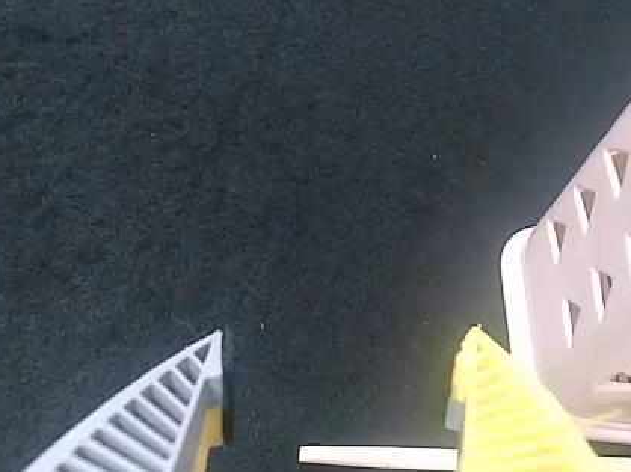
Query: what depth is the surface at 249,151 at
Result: 0.241 meters
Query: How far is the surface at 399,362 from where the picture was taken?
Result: 0.205 meters
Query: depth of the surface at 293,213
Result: 0.229 meters
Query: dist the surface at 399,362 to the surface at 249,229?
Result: 0.064 meters
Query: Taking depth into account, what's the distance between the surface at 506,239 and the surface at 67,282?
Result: 0.144 meters
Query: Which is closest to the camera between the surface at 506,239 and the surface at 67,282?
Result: The surface at 67,282
